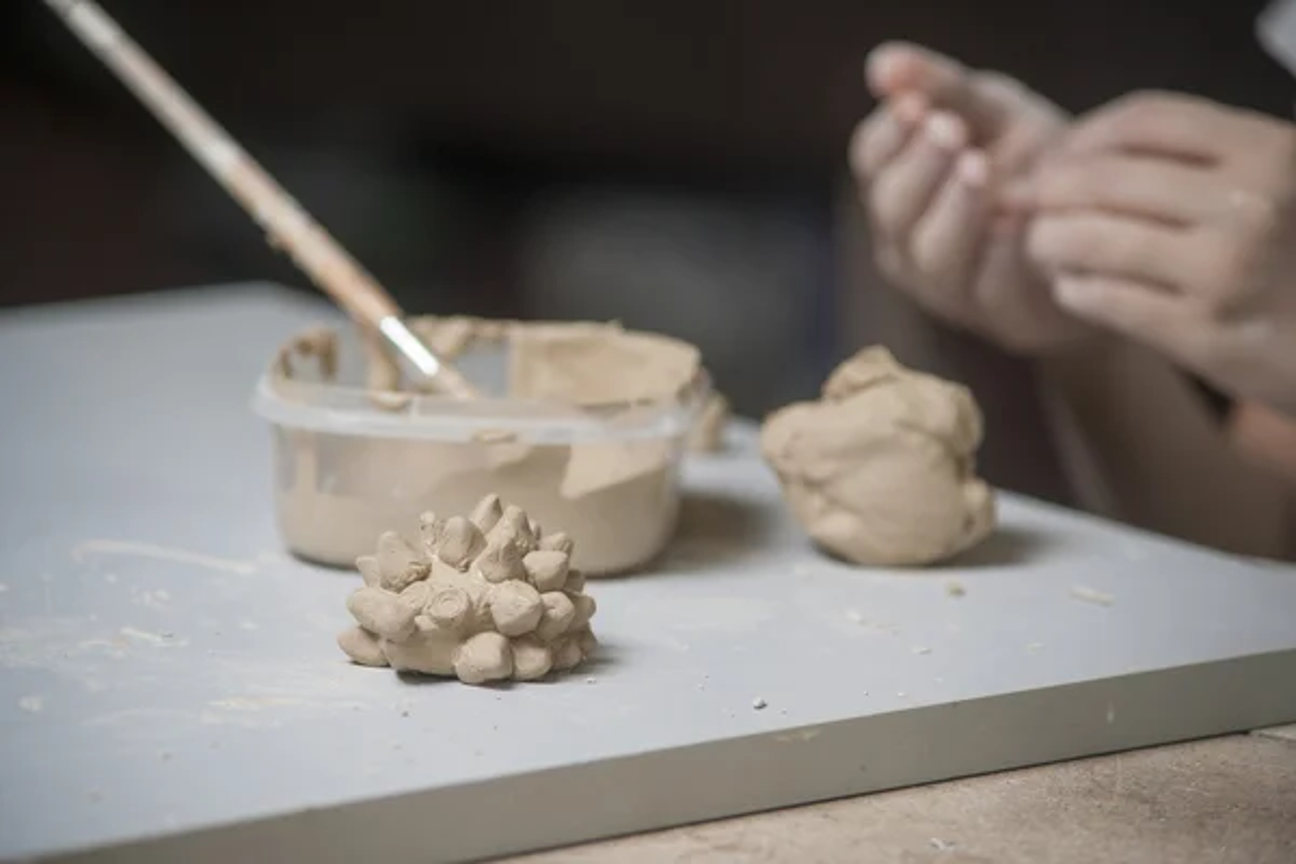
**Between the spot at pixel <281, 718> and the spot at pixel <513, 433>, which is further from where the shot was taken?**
spot at pixel <513, 433>

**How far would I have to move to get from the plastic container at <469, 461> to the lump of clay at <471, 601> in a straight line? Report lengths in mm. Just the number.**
104

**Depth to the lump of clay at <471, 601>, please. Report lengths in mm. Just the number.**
752

